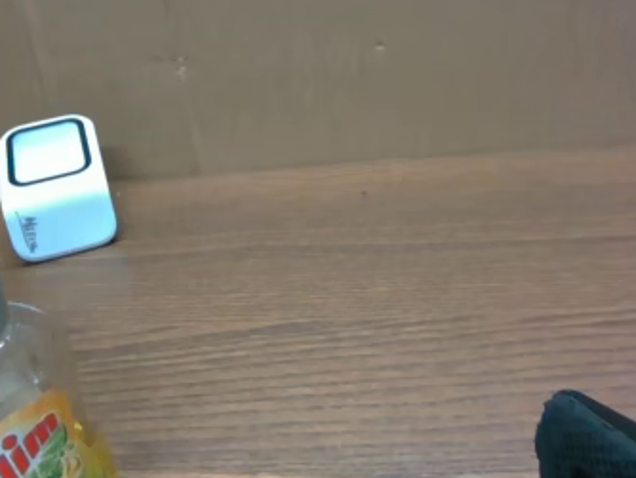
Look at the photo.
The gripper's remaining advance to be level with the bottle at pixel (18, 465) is 8.3 cm.
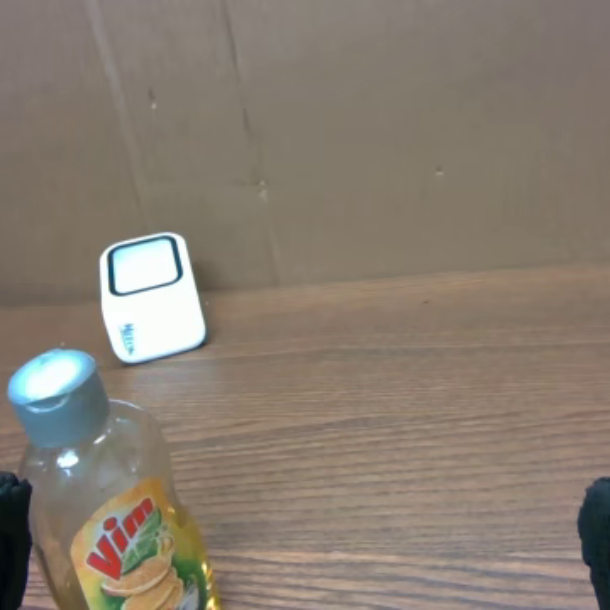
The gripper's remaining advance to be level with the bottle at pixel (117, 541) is 8.3 cm.
